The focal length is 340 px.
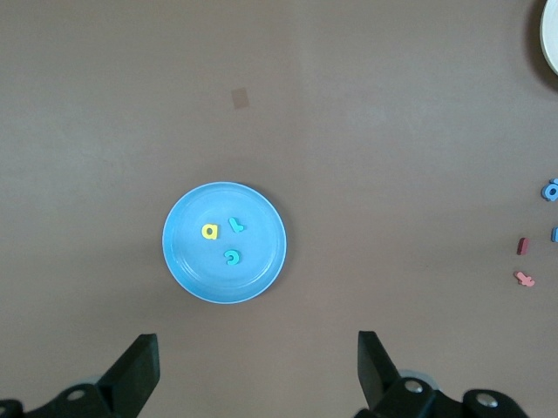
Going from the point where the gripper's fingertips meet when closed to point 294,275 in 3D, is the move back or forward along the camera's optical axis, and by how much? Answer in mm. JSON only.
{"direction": "forward", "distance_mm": 405}

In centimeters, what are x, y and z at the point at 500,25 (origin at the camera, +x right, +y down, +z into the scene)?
(33.3, -28.6, 51.2)

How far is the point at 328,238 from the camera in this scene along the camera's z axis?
1.835 ft

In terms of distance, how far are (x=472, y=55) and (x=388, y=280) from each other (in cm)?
38.0

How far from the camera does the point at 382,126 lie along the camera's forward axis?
53.4 cm

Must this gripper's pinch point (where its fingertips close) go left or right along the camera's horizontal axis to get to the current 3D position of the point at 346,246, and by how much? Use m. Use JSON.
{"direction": "right", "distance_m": 0.118}

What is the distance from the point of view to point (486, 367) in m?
0.585

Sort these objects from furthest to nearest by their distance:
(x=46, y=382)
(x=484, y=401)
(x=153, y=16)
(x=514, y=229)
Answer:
(x=46, y=382), (x=514, y=229), (x=153, y=16), (x=484, y=401)

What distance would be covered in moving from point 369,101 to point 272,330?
0.412 metres

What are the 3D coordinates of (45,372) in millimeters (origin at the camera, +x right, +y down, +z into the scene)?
(-423, 287, 601)

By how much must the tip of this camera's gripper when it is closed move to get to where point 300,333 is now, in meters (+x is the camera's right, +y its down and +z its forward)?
(0.042, 0.146, 0.418)

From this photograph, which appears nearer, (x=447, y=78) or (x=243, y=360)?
(x=447, y=78)

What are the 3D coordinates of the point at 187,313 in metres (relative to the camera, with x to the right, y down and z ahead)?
(-0.163, 0.173, 0.581)

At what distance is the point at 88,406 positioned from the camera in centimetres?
9.8

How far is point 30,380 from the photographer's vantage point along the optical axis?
60.4 centimetres

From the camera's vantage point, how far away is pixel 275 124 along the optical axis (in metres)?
0.537

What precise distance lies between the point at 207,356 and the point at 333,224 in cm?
32.0

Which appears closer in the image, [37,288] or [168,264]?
[168,264]

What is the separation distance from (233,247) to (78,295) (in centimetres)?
28.7

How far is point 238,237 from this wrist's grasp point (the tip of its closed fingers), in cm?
39.7

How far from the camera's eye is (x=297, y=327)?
58.1 cm

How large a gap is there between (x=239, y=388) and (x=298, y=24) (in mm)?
618

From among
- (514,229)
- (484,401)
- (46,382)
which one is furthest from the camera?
(46,382)

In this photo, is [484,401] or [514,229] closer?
[484,401]

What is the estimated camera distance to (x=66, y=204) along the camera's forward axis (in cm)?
56.0

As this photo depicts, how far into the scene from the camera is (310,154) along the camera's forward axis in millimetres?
542

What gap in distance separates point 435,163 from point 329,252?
8.82 inches
